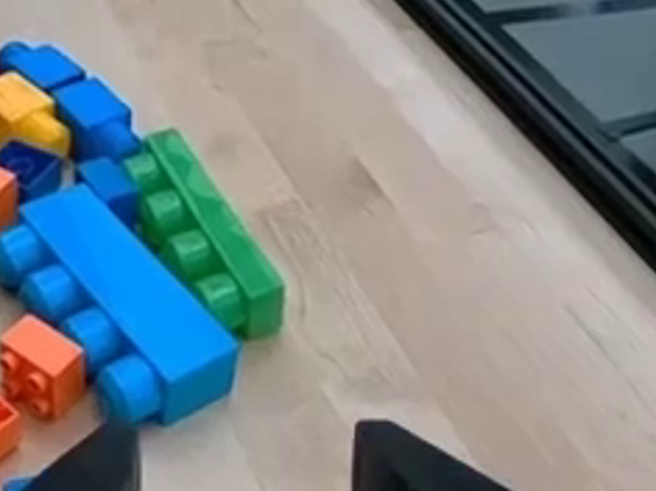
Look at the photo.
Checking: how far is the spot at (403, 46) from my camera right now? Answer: 650 mm.
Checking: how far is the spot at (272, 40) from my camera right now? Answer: 627 mm.
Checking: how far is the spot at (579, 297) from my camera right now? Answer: 491 mm.
